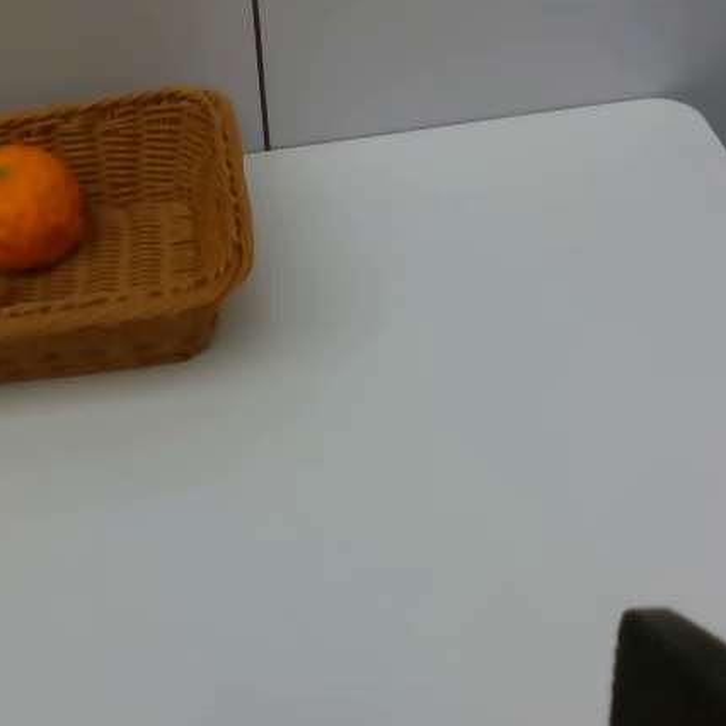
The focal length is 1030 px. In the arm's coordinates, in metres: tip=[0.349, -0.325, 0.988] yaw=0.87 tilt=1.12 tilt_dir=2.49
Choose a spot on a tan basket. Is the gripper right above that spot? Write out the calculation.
Tan basket: pixel (11, 345)
Spot straight below the gripper: below the image
Offset right in the image: about -0.127 m
Offset up in the image: about 0.305 m
Image right, in the arm's axes = (cos(yaw), sin(yaw)) = (cos(0.87), sin(0.87)) = (0.645, 0.764)
Image up, in the arm's axes = (-sin(yaw), cos(yaw)) = (-0.764, 0.645)
Move = offset right * image right + offset up * image up = -0.127 * (0.645, 0.764) + 0.305 * (-0.764, 0.645) = (-0.315, 0.100) m
Goal = tip + move = (0.349, -0.325) + (-0.315, 0.100) = (0.034, -0.225) m
Distance to move = sqrt((-0.315)^2 + 0.100^2) = 0.330 m
Lined up (within 0.02 m)? 0.330 >= 0.02, so no
